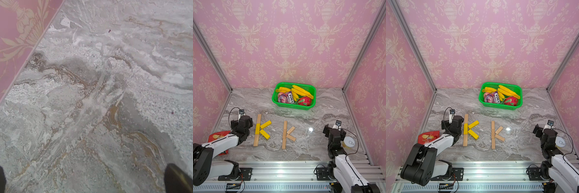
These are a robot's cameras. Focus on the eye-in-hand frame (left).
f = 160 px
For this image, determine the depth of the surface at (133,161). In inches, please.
7.1 in

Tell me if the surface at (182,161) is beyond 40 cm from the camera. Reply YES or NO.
NO

